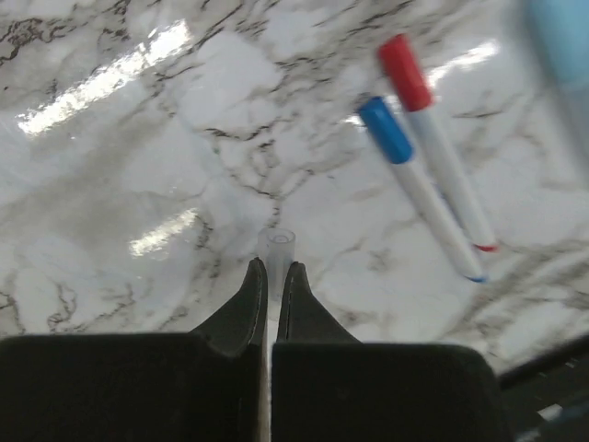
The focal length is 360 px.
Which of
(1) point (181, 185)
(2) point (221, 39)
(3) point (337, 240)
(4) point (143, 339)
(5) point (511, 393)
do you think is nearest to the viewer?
(4) point (143, 339)

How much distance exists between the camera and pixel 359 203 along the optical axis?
0.18 metres

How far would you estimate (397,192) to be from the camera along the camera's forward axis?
0.592ft

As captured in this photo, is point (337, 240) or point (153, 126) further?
point (337, 240)

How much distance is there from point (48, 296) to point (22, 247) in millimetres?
28

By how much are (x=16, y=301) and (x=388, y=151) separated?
193mm

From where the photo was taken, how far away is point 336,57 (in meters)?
0.15

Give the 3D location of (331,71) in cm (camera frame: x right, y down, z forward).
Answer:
(1.5, -6.4, 15.0)

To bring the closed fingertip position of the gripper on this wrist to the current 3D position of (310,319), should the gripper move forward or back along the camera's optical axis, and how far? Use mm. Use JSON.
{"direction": "back", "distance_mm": 64}

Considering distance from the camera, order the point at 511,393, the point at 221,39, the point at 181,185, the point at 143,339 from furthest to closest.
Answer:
the point at 511,393 → the point at 181,185 → the point at 221,39 → the point at 143,339

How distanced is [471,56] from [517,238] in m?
0.11

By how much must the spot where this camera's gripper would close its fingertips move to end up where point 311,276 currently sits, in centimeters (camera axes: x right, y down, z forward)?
(1.4, 0.9, 4.6)

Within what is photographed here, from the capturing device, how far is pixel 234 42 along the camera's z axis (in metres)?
0.14

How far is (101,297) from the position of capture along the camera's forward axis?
0.596 feet

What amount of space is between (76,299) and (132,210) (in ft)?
0.20

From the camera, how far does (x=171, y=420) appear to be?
33 millimetres

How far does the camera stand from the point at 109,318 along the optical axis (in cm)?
18.8

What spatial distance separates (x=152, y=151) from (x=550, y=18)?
16.9 cm

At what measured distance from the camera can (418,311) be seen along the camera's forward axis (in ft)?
0.72

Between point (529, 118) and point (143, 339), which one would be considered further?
point (529, 118)

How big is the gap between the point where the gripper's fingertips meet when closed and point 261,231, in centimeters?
3.5

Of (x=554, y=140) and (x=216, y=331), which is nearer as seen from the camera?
(x=216, y=331)

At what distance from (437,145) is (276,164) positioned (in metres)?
0.07

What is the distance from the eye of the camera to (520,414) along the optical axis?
0.946 feet

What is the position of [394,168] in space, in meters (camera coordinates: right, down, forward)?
(0.046, -0.027, 0.172)

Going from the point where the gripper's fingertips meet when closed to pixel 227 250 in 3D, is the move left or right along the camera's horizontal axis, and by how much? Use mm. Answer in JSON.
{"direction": "left", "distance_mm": 28}

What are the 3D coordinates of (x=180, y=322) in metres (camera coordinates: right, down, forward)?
(-0.063, 0.053, 0.196)
